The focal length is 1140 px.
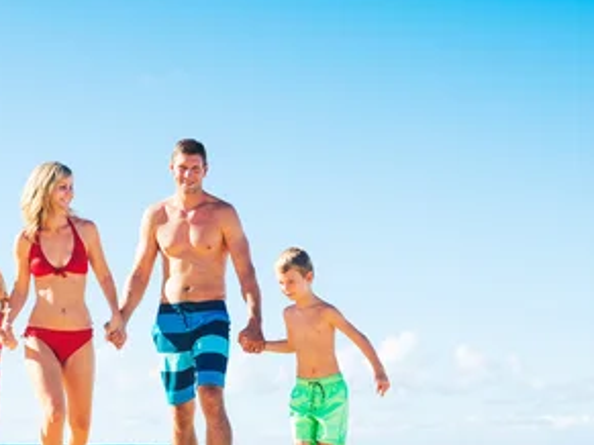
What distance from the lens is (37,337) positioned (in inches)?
287

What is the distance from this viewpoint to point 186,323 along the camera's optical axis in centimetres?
739

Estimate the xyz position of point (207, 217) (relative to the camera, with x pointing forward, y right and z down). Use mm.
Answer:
(7585, -596, -32)

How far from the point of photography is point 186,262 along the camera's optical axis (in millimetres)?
7517

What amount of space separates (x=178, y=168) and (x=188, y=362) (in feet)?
4.29

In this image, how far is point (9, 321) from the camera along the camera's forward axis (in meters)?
7.25

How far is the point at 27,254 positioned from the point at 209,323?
1.26 m

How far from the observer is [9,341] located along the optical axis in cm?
723

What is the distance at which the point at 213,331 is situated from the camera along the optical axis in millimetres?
7320

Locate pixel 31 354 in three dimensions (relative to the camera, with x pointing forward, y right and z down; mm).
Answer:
(7230, -1684, 836)

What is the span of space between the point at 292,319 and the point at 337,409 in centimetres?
70

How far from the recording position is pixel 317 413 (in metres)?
7.57

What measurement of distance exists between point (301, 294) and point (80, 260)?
152cm

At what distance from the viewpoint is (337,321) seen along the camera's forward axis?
7.77m

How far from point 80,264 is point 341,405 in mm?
1956

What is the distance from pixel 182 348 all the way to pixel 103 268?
30.9 inches

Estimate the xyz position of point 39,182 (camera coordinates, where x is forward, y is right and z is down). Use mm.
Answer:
(7421, -1669, -257)

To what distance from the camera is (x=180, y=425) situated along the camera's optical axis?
7482mm
